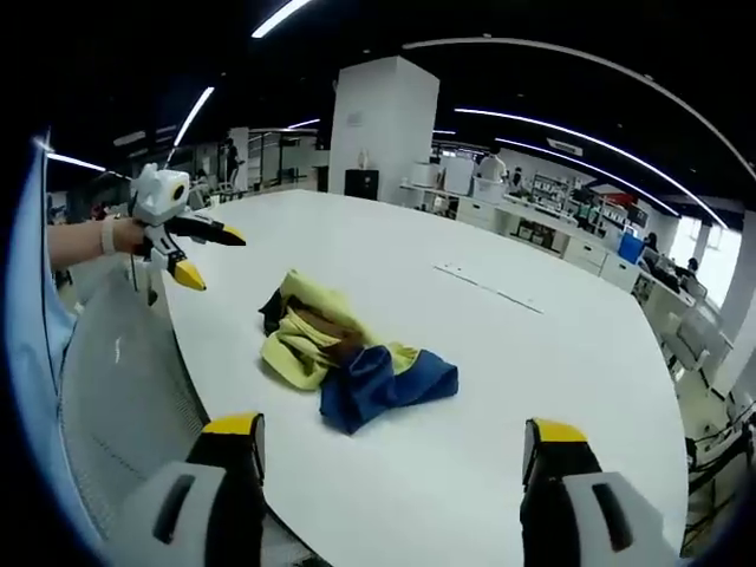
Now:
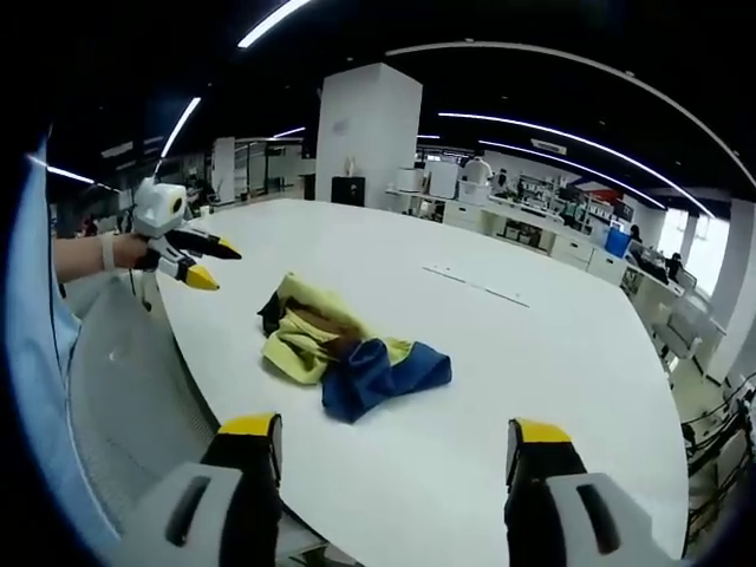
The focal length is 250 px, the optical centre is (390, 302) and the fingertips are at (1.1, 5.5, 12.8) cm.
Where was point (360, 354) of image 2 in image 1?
[362, 362]
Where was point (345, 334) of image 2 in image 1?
[347, 339]
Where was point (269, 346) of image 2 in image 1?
[268, 347]
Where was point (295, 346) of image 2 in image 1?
[295, 349]
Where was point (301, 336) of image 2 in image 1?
[302, 338]
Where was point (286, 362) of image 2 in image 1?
[284, 365]
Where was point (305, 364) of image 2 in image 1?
[304, 368]
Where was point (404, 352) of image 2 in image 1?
[409, 360]
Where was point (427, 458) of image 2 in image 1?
[426, 475]
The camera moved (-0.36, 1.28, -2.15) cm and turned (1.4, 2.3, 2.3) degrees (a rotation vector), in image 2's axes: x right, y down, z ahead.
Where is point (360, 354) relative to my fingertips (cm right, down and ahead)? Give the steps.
Same point in image 1: (362, 362)
Lens distortion: small
Without the rotation = (362, 362) rotated by (-1.4, -2.3, -2.3) degrees = (354, 370)
Disparity in y = 370 - 354 = 16 px
Pixels from centre = 370 - 302 = 68 px
Depth = (focal length * move down - pixels from centre * move ahead) / disparity = (250 * 1.28 - 68 * (-2.15)) / 16 = (320 - (-146.2)) / 16 = 466.2 / 16 = 29.1 cm
Right of the camera = (x - centre x) * depth / focal length = (360 - 390) * 29.1 / 250 = -3.5 cm
Down from the camera = (y - centre y) * depth / focal length = (354 - 302) * 29.1 / 250 = 6.1 cm
From the fingertips = (right, down, depth) - fingertips = (-3.5, 6.1, 29.1) - (1.1, 5.5, 12.8) = (-4.6, 0.6, 16.3) cm
Between the fingers? no
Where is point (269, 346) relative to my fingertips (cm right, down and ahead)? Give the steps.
Same point in image 1: (268, 347)
Lens distortion: small
Without the rotation = (268, 347) rotated by (-1.4, -2.3, -2.3) degrees = (257, 360)
Disparity in y = 360 - 346 = 14 px
Pixels from centre = 360 - 302 = 58 px
Depth = (focal length * move down - pixels from centre * move ahead) / disparity = (250 * 1.28 - 58 * (-2.15)) / 14 = (320 - (-124.7)) / 14 = 444.7 / 14 = 31.8 cm
Right of the camera ≈ -16.9 cm
Down from the camera ≈ 6.2 cm
From the fingertips = (right, down, depth) - fingertips = (-16.9, 6.2, 31.8) - (1.1, 5.5, 12.8) = (-18.0, 0.7, 19.0) cm
Between the fingers? no
